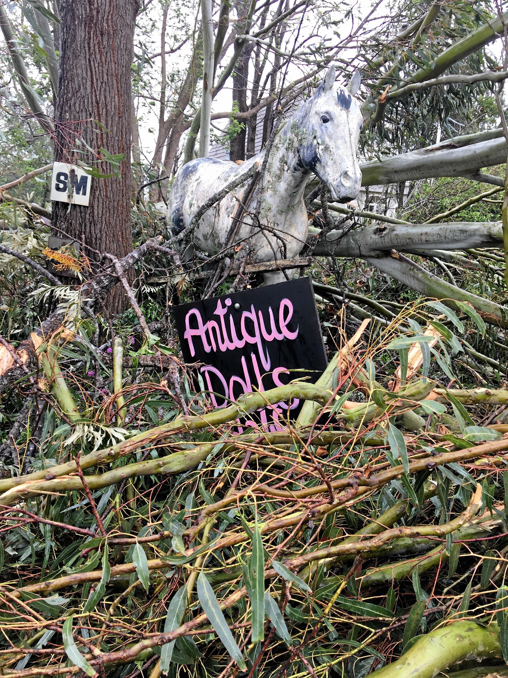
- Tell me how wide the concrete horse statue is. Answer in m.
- 0.56 m
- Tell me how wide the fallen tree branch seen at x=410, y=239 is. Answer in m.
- 0.17 m
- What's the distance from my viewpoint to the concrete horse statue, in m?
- 3.57 m
